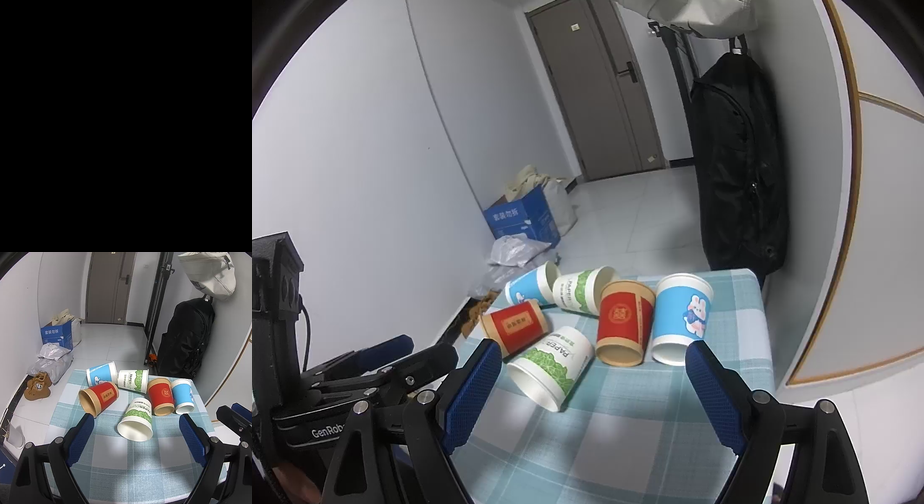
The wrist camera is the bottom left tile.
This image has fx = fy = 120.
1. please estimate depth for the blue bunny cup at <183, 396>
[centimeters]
27.3
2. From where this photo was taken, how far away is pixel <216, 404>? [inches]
17.8
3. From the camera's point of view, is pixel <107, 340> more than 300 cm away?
no
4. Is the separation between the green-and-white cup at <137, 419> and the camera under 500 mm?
yes
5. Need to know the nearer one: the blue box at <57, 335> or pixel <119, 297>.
blue box at <57, 335>
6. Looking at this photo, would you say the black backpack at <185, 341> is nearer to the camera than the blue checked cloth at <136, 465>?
no
